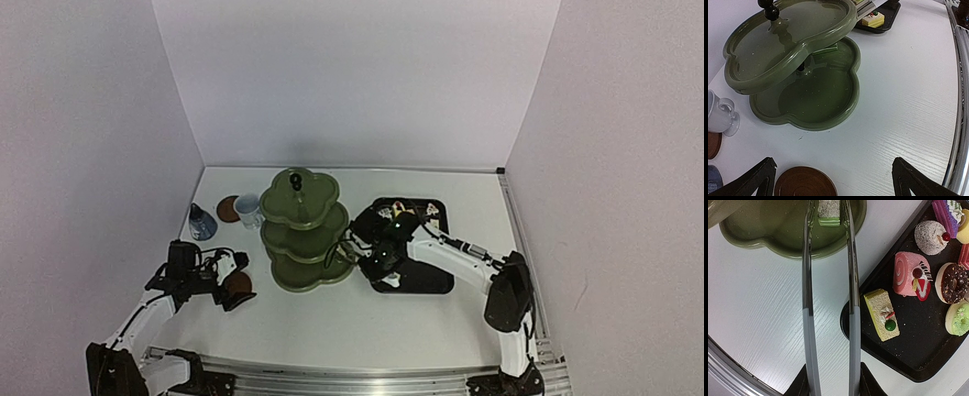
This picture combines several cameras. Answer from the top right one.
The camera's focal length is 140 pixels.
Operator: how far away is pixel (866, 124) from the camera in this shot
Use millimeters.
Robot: About 236 mm
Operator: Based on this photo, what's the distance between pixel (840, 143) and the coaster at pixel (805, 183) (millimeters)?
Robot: About 93 mm
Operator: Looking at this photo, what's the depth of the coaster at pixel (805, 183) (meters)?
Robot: About 0.192 m
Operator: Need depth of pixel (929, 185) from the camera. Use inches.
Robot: About 2.0 in
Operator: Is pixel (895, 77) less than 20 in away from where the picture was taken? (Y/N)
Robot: Y
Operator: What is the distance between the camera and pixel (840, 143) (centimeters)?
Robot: About 22.6 cm
